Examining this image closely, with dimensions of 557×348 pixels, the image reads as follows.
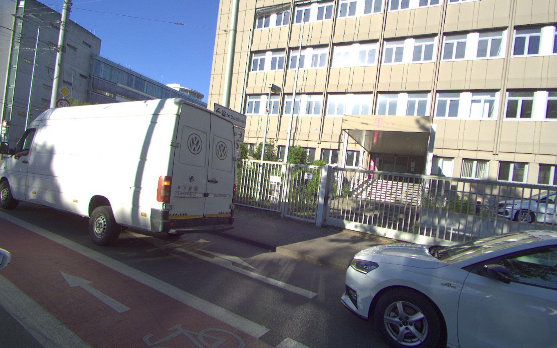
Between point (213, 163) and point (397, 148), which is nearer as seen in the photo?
point (213, 163)

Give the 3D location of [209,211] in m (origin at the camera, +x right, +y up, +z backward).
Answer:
(-1.30, -0.52, -5.27)

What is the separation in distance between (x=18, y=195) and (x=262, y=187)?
7457 millimetres

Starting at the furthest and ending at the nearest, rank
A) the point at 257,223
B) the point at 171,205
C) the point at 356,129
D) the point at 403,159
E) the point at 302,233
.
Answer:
the point at 403,159, the point at 356,129, the point at 257,223, the point at 302,233, the point at 171,205

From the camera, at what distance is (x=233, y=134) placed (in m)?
5.85

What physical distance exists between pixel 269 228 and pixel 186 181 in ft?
13.7

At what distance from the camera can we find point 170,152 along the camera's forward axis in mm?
4475

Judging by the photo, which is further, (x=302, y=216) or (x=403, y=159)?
(x=403, y=159)

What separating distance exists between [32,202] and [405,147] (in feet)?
66.8

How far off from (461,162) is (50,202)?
25499mm

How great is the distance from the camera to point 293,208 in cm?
1219

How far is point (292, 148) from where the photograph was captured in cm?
2584

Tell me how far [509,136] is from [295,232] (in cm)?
2183

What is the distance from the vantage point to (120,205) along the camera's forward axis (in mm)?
4810

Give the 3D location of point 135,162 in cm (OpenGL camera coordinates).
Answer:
(-237, 31, -472)

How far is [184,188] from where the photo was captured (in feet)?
15.4

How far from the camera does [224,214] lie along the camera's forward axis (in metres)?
5.58

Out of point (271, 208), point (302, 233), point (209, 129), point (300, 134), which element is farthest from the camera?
point (300, 134)

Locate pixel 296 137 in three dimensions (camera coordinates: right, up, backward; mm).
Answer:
(1712, 4326, -28882)

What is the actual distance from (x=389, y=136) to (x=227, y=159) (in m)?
14.1

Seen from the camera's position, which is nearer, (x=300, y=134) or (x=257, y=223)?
(x=257, y=223)

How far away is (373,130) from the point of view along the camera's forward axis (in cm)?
1617

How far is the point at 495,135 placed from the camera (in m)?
21.8
